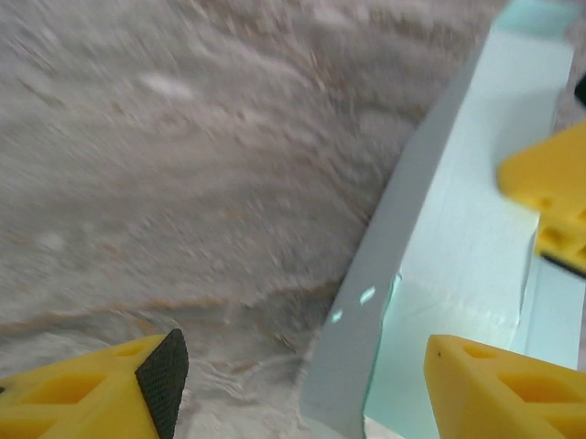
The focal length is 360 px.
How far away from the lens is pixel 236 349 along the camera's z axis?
0.620ft

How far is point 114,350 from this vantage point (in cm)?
8.0

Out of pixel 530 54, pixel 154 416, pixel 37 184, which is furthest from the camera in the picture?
pixel 37 184

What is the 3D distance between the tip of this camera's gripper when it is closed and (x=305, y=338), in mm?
115

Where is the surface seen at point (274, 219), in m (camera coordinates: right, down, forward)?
(-0.014, 0.000, 0.221)

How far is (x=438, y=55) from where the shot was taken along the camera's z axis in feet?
1.077

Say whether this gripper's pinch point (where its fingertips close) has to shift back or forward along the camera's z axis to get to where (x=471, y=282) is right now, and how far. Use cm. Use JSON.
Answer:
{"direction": "forward", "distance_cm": 2.1}

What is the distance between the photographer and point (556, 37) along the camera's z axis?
0.172 meters

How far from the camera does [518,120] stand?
14.3cm

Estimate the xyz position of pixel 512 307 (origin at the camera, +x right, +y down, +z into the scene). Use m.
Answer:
(0.066, 0.027, 0.110)

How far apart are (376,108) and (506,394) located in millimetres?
250

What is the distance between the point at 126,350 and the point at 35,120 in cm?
17.6

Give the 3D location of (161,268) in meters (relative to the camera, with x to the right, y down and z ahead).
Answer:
(-0.072, 0.026, 0.190)

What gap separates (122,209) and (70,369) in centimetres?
13.6

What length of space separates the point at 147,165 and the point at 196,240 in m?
0.052

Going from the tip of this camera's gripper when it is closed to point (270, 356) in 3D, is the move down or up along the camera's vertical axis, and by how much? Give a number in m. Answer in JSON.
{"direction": "down", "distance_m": 0.039}

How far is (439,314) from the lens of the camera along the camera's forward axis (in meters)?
0.112

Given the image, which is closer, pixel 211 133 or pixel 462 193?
pixel 462 193

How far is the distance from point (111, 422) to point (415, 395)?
8.5 cm

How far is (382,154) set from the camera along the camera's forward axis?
0.266 meters

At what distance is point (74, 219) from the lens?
0.603 ft

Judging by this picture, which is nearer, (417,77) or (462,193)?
(462,193)

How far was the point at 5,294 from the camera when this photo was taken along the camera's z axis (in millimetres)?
164

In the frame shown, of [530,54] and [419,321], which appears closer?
[419,321]

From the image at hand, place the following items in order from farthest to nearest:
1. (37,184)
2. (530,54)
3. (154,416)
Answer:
(37,184)
(530,54)
(154,416)

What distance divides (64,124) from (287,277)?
152 millimetres

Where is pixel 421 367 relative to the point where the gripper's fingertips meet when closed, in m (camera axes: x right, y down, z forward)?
(0.037, 0.010, 0.017)
